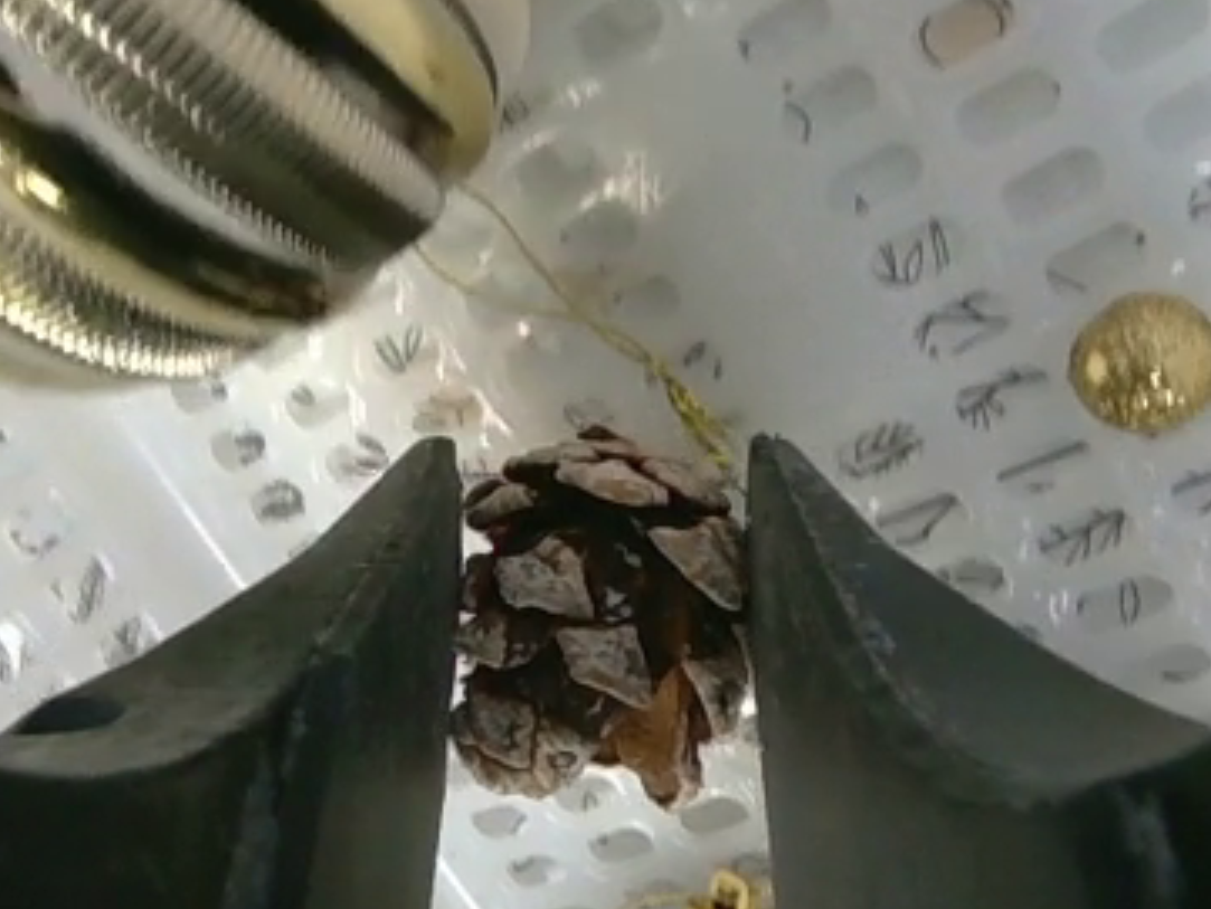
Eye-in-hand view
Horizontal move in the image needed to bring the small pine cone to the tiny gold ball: right.
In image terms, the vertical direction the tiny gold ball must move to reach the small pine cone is down.
